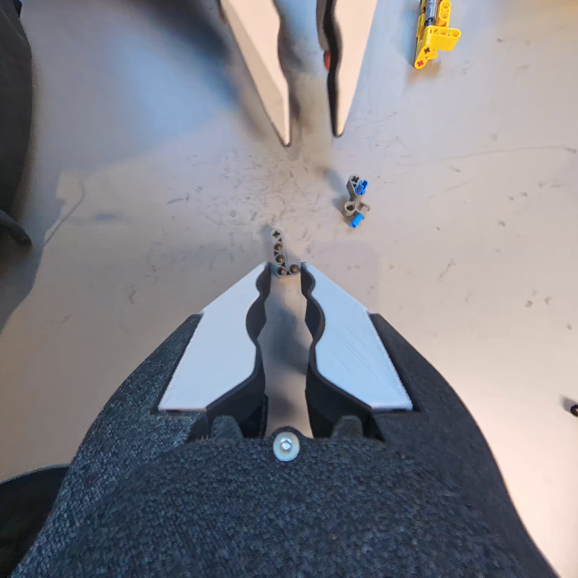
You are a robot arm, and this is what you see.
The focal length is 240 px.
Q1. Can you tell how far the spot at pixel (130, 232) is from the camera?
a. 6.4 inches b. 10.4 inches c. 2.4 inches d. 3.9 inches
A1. a.

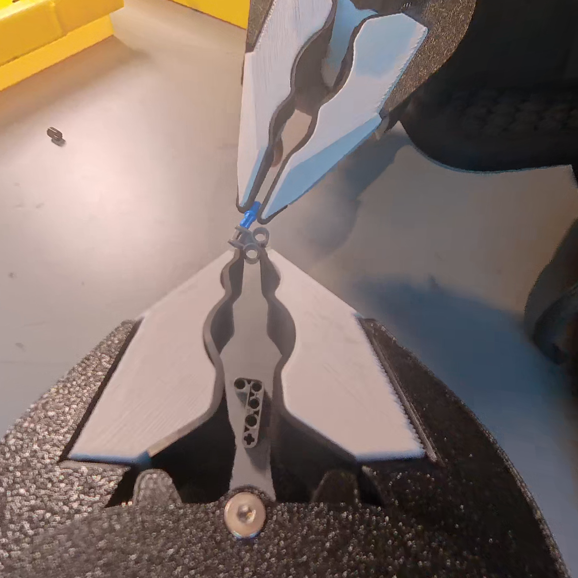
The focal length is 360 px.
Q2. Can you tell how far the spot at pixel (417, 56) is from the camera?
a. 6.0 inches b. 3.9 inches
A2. a.

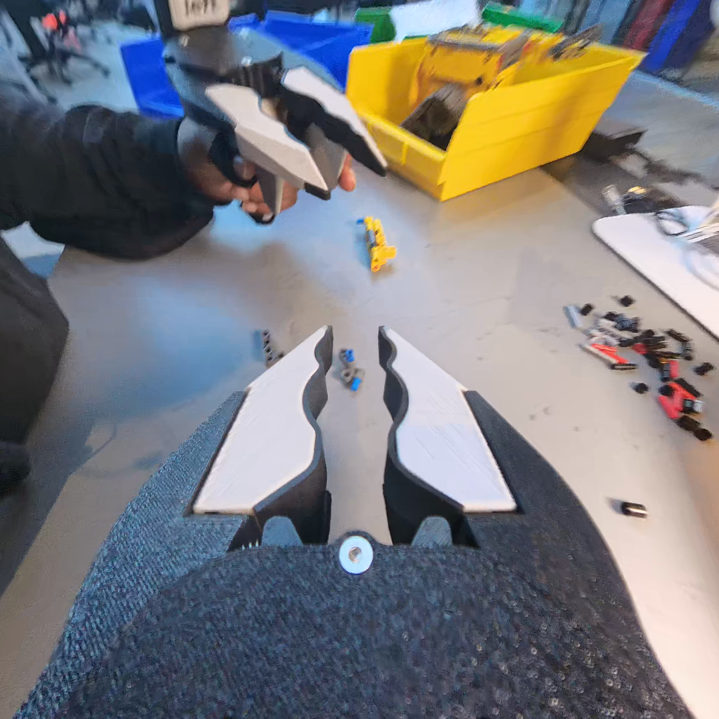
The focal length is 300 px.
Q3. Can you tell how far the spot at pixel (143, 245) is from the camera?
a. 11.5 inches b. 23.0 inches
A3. a.

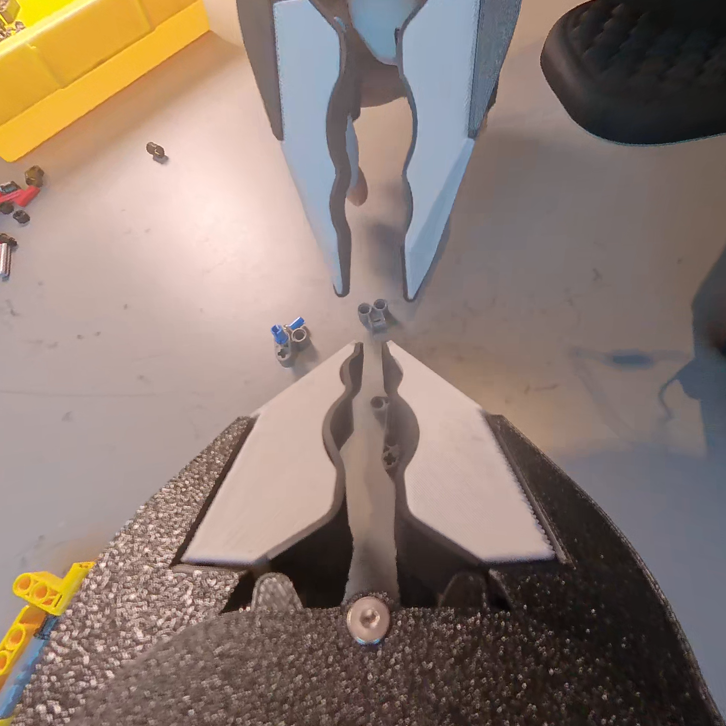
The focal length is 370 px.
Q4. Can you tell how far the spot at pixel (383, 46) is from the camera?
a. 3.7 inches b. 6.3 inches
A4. b.

